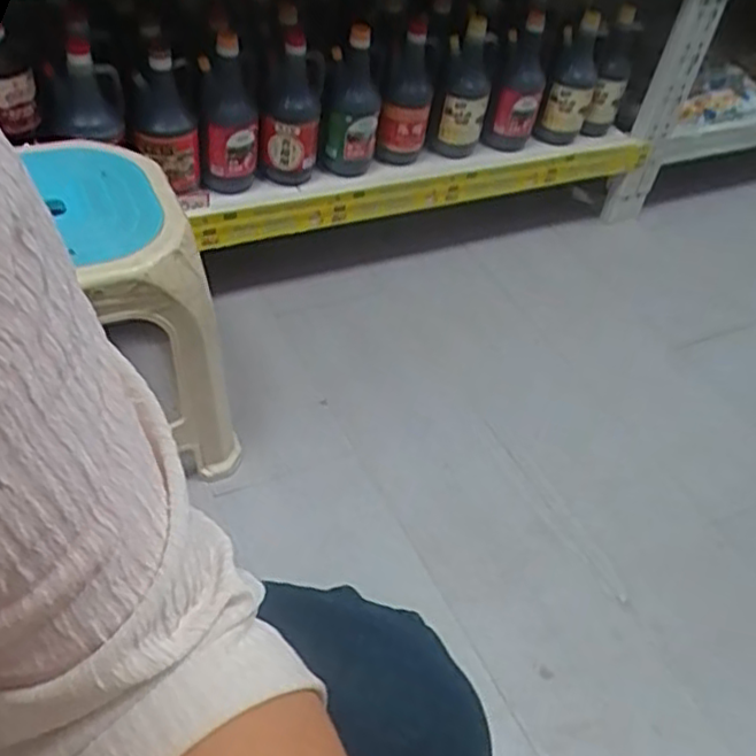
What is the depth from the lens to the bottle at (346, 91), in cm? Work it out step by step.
Opposite edges: (364, 23), (341, 177)
True size across the view: about 22.6 cm
Apparent size = sqrt((364 - 341)^2 + (177 - 23)^2) = 156 px
Focal length: about 770 px
Distance from the camera = focal length * true size / apparent size = 770 * 22.6 / 156 = 111.6 cm
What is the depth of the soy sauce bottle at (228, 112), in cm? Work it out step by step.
Opposite edges: (227, 29), (231, 194)
True size across the view: about 22.8 cm
Apparent size = sqrt((231 - 227)^2 + (194 - 29)^2) = 165 px
Distance from the camera = focal length * true size / apparent size = 770 * 22.8 / 165 = 106.4 cm
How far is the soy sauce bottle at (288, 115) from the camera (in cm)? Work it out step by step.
Opposite edges: (299, 25), (284, 185)
True size across the view: about 23.2 cm
Apparent size = sqrt((299 - 284)^2 + (185 - 25)^2) = 161 px
Distance from the camera = focal length * true size / apparent size = 770 * 23.2 / 161 = 111.0 cm
